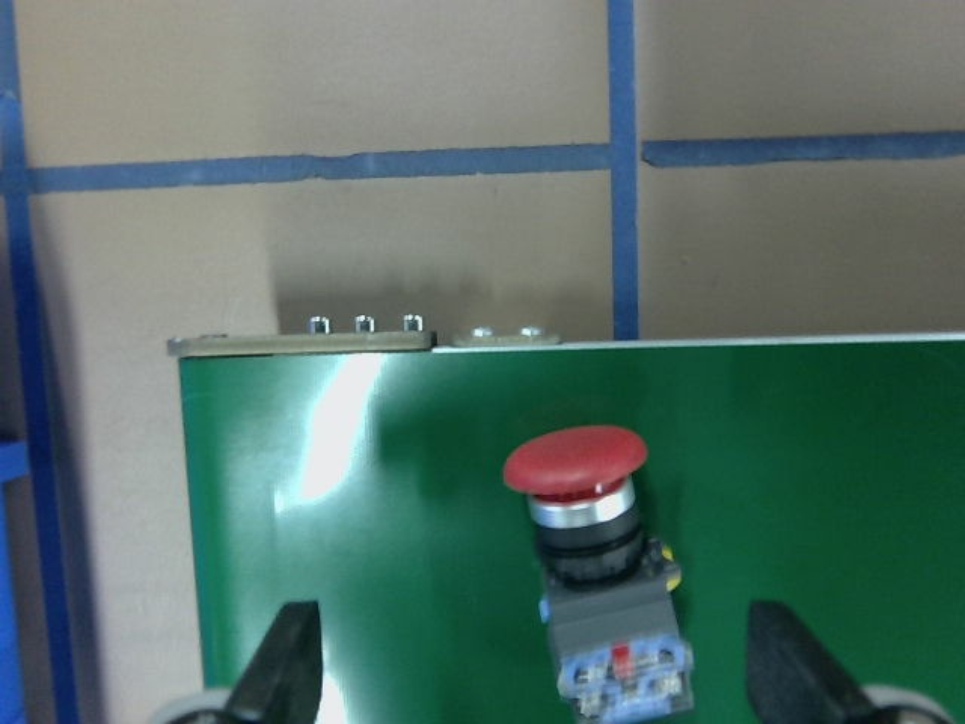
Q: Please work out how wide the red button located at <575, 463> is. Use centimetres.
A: ~2.1 cm.
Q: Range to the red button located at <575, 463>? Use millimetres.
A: ~203 mm.
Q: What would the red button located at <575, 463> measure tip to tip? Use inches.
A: ~1.6 in.
